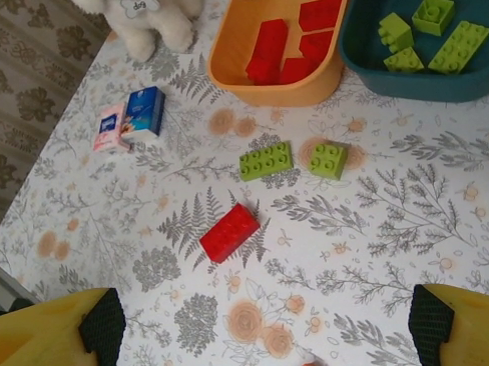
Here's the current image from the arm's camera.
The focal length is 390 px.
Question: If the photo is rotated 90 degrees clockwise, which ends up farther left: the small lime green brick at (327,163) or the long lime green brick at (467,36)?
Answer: the small lime green brick

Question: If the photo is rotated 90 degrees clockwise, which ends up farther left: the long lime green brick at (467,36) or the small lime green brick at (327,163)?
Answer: the small lime green brick

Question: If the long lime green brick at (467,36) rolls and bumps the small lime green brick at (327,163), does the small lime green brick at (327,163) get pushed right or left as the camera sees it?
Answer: left

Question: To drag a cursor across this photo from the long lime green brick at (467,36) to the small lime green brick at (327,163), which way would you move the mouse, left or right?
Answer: left

